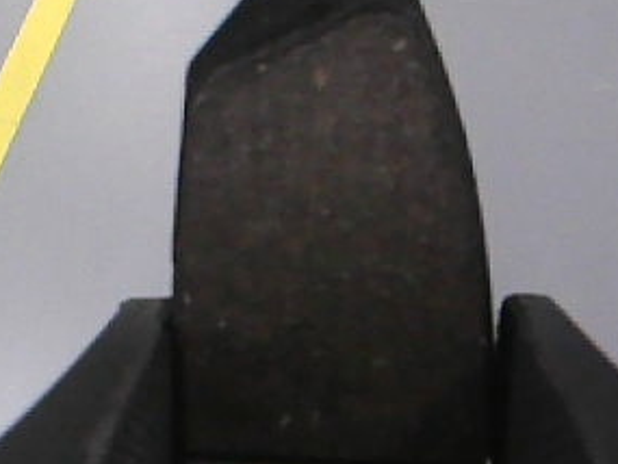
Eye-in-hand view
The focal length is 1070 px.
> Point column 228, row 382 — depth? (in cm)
~11.5 cm
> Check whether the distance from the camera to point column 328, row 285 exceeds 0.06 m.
Yep
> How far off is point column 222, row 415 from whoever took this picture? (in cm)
~11.5 cm
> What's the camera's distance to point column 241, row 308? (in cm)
~11.5 cm
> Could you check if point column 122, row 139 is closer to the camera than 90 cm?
Nope
